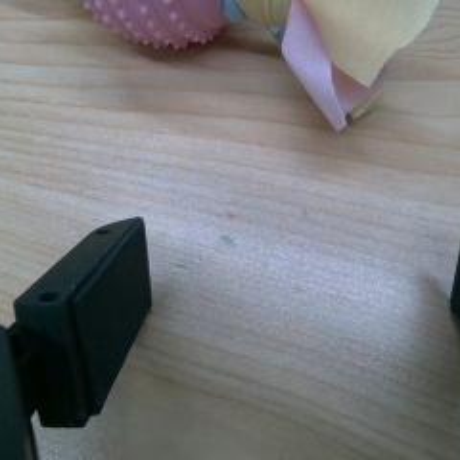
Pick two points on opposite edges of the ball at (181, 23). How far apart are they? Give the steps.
True span ~ 3.7 cm
Endpoints: (104, 23), (227, 23)
Span in the image = 227 - 104 = 123 px
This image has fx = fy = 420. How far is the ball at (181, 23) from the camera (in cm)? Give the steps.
Depth = focal length * true span / span in the image = 420 * 3.7 / 123 = 12.6 cm
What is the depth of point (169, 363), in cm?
9.5
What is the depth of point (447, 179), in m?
0.119
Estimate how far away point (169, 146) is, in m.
0.124
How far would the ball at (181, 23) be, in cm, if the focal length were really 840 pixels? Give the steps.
Depth = focal length * true span / span in the image = 840 * 3.7 / 123 = 25.3 cm
